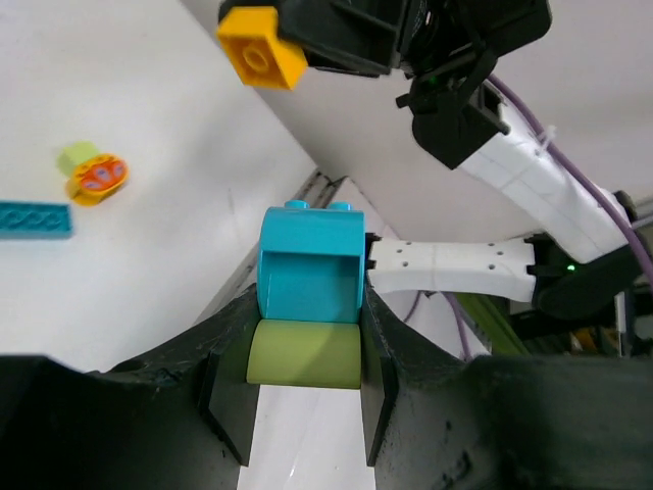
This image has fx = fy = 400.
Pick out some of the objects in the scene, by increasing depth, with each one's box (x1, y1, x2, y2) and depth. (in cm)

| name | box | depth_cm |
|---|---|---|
| light green block | [247, 320, 361, 389] | 11.7 |
| orange round toy | [66, 154, 129, 206] | 43.3 |

